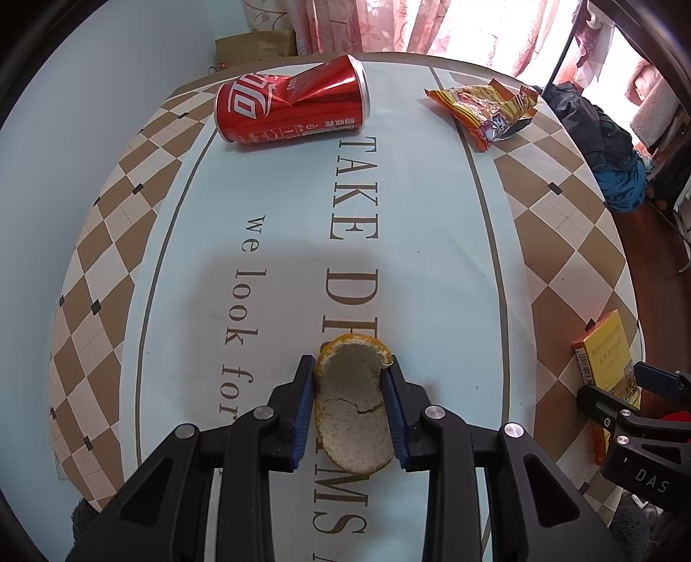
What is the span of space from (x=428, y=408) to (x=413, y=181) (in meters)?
0.144

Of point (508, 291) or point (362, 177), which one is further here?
point (362, 177)

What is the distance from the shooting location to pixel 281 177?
16.9 centimetres

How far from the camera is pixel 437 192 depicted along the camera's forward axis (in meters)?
0.160

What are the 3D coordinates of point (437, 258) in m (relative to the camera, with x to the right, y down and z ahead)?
(0.052, -0.020, 0.145)

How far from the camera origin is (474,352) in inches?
5.00

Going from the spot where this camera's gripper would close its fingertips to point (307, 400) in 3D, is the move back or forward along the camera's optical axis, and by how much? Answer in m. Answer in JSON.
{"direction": "back", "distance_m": 0.041}

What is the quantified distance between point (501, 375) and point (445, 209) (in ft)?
0.349

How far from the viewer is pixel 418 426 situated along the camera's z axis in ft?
0.230

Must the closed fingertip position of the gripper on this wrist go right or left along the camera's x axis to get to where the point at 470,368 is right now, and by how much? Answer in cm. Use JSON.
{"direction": "right", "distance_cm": 6.5}

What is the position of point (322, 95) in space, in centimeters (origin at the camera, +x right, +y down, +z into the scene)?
(-1.6, -12.8, 13.6)

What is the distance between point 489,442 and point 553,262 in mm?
143

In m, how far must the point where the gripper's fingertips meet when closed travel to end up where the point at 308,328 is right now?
0.026

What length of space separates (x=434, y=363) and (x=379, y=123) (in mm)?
186

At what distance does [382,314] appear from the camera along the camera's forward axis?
0.446ft

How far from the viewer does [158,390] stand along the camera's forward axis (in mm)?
126

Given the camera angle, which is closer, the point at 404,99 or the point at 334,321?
the point at 334,321

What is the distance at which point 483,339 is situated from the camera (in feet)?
0.423

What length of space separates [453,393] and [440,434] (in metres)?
0.065

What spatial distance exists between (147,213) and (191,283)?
98mm

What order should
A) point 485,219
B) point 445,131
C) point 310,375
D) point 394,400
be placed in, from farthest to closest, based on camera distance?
point 445,131
point 485,219
point 310,375
point 394,400

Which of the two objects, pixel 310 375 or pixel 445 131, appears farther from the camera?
pixel 445 131

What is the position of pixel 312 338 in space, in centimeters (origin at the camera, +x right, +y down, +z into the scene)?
(-1.7, 2.3, 13.4)

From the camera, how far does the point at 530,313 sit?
0.131 meters

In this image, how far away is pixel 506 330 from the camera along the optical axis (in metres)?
0.129

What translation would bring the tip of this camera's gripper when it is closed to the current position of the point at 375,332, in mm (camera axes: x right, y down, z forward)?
(15, -15, 3)

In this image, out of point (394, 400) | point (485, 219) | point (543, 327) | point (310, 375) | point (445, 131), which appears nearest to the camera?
point (394, 400)
